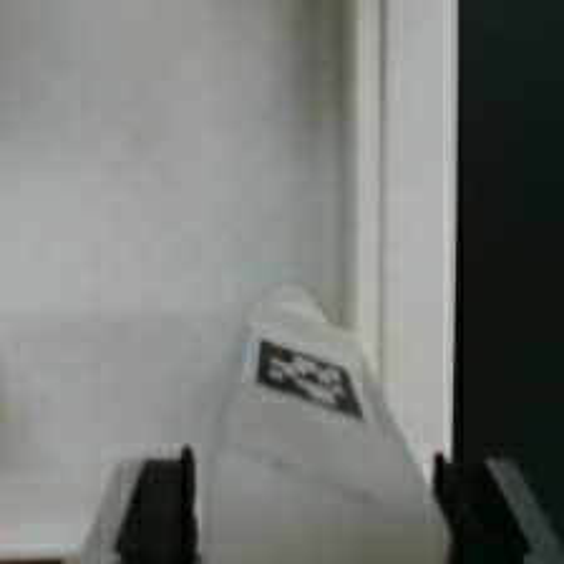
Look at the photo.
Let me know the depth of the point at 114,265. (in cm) The camera is 13.8 cm from the point at 114,265.
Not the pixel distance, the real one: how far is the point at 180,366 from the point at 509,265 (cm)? That's roughly 12.1 cm.
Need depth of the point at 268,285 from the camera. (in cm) It's about 14.1 cm away.
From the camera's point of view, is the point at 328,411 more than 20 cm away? No
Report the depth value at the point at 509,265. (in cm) Estimated at 14.6 cm.
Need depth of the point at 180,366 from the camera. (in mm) About 141 mm from the camera.
